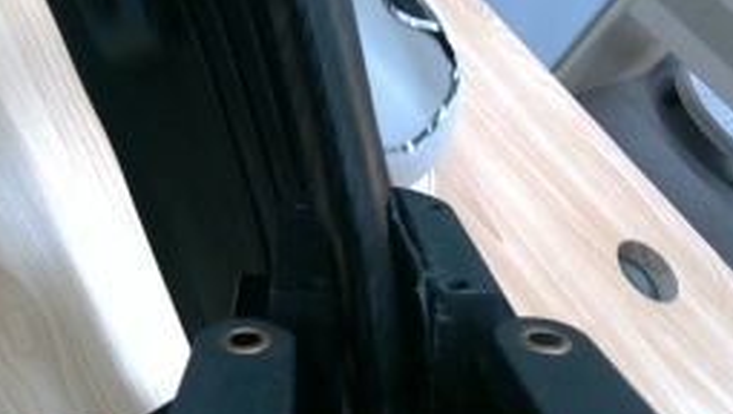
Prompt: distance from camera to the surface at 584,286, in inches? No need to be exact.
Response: I'd say 16 in.

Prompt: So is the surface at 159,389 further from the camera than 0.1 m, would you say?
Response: yep

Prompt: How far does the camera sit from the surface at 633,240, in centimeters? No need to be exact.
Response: The depth is 46 cm.

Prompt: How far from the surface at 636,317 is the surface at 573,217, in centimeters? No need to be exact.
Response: Approximately 8 cm.

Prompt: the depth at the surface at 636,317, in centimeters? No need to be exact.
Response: 42 cm from the camera.

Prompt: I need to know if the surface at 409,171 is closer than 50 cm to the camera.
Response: yep

